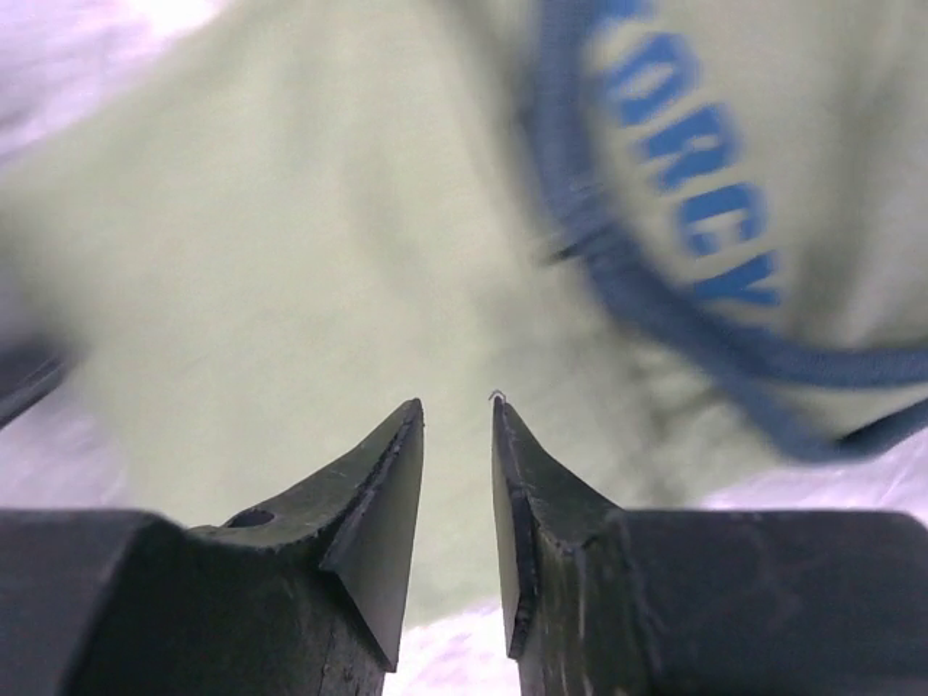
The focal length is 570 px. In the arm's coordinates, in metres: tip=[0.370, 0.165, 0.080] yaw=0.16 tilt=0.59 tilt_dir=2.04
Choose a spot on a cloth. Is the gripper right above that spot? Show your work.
Cloth: pixel (282, 245)
Where the gripper would land: (500, 338)
Error right in the image: about -0.085 m
Error up in the image: about 0.033 m
Image right, in the arm's axes = (cos(yaw), sin(yaw)) = (cos(0.16), sin(0.16)) = (0.987, 0.159)
Image up, in the arm's axes = (-sin(yaw), cos(yaw)) = (-0.159, 0.987)
Move = error right * image right + error up * image up = -0.085 * (0.987, 0.159) + 0.033 * (-0.159, 0.987) = (-0.089, 0.019) m
New position = tip + move = (0.370, 0.165) + (-0.089, 0.019) = (0.281, 0.184) m
Distance to move = sqrt((-0.089)^2 + 0.019^2) = 0.091 m
Lined up (within 0.02 m)? 0.091 >= 0.02, so no
